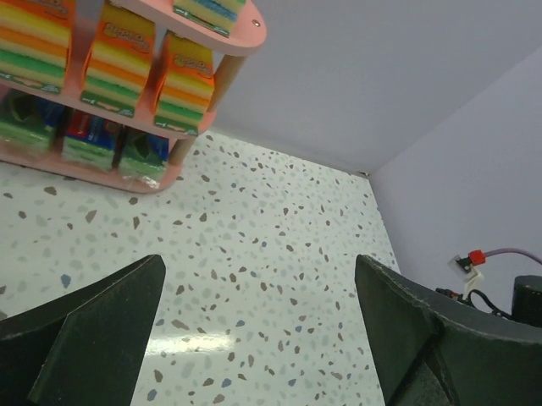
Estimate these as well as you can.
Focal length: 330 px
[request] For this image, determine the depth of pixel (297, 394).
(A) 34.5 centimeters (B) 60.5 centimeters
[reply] (B)
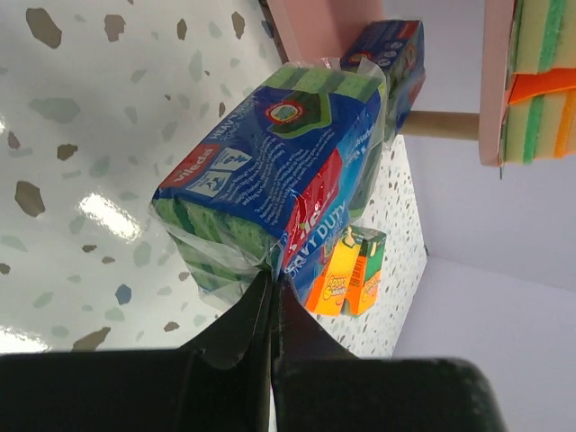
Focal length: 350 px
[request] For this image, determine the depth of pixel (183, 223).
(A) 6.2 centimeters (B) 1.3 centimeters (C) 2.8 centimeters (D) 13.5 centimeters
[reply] (D)
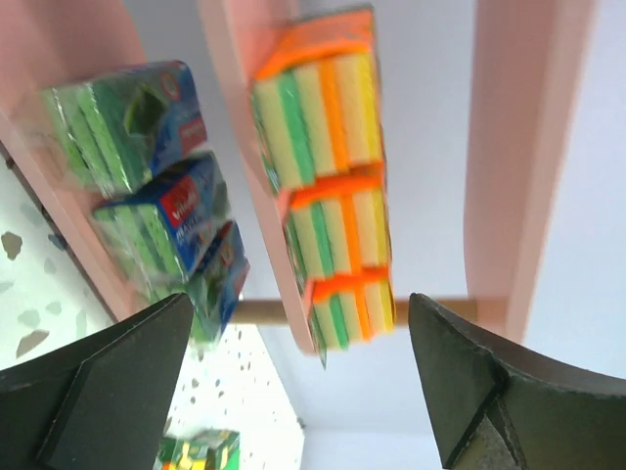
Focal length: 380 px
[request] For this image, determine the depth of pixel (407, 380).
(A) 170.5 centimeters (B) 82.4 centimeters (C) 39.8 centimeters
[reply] (B)
